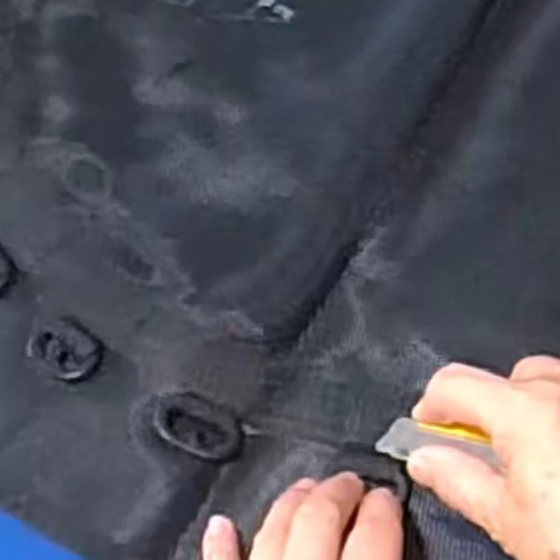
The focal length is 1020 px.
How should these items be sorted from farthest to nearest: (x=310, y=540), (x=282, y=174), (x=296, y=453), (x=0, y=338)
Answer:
(x=282, y=174) → (x=0, y=338) → (x=296, y=453) → (x=310, y=540)

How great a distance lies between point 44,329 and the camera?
0.54 metres

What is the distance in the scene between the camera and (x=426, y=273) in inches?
22.25

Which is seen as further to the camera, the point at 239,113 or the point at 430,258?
the point at 239,113

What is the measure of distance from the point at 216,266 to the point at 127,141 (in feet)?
0.39

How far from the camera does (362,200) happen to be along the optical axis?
23.70 inches

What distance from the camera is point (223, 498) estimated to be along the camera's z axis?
0.48m

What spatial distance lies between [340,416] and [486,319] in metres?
0.10

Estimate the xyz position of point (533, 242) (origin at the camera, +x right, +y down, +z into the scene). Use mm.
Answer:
(146, -21, 584)

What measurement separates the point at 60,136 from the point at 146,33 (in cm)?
11.3

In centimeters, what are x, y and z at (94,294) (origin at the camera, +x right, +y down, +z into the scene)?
(-9.8, 0.8, 55.2)

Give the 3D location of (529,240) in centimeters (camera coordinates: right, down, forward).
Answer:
(14.4, -2.2, 58.5)

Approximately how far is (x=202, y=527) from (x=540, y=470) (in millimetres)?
168

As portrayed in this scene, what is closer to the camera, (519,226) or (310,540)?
(310,540)

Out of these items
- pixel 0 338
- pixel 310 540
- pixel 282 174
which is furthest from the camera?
pixel 282 174

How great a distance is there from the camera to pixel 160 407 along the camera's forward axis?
0.51m

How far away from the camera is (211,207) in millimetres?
597

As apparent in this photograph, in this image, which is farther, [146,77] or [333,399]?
[146,77]

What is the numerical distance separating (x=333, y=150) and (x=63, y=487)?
0.26 metres

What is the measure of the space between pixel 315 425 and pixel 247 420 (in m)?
0.03

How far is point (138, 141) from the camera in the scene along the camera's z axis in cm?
63.3

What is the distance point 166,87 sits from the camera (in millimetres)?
663

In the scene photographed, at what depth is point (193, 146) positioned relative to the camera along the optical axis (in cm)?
63.3
